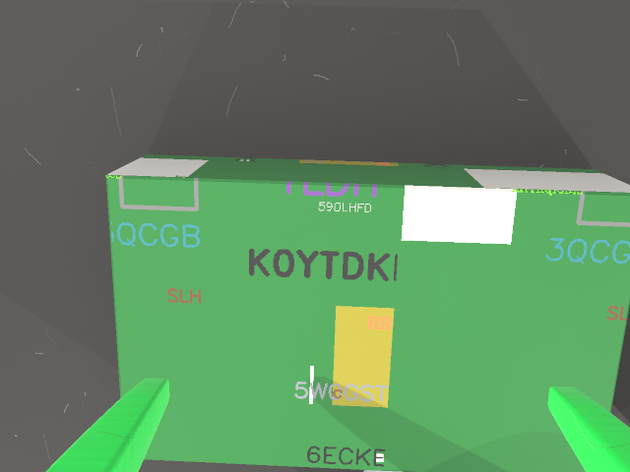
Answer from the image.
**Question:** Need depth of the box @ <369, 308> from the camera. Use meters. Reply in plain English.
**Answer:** The distance from the camera to the box @ <369, 308> is 0.210 m.

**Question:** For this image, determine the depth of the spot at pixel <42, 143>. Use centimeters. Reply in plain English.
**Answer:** The range from the camera to the spot at pixel <42, 143> is 24.6 cm.

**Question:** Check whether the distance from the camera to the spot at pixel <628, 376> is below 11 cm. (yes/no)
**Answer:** no

